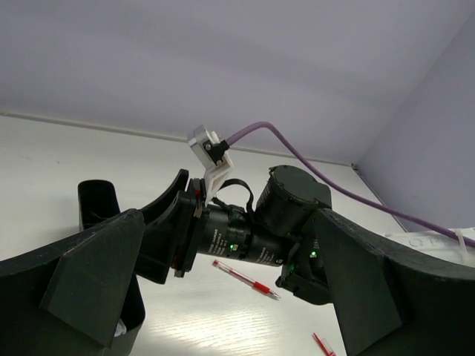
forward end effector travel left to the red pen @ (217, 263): 0.14 metres
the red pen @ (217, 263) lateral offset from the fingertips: left: 0.03 metres
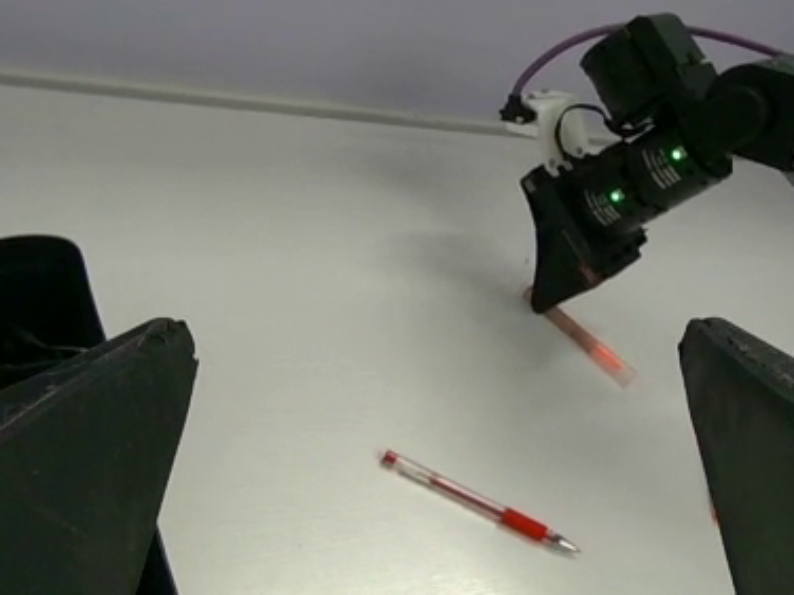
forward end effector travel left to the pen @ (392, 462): 0.14 metres
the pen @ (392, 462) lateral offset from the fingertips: left: 0.04 metres
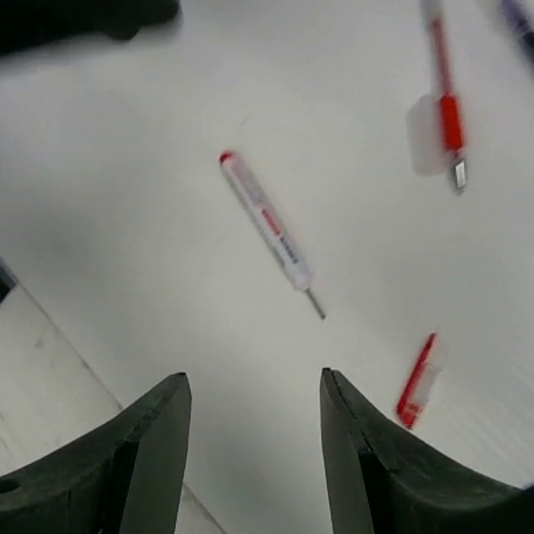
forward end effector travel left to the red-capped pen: 0.19 metres
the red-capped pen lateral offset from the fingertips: right: 0.10 metres
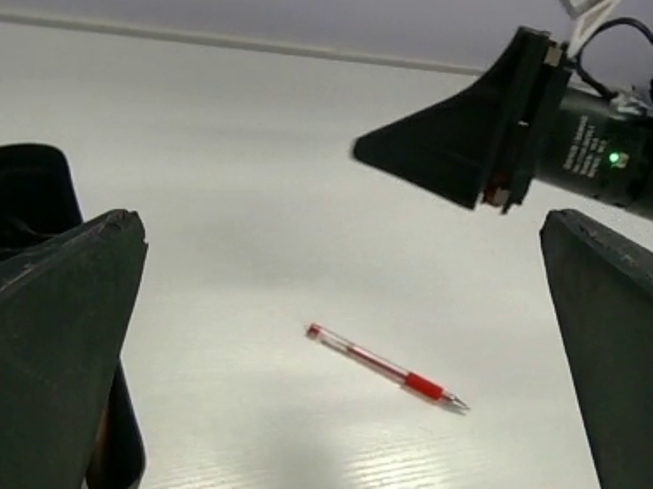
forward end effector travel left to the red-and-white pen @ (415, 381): 0.11 metres
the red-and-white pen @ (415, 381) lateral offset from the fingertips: right: 0.04 metres
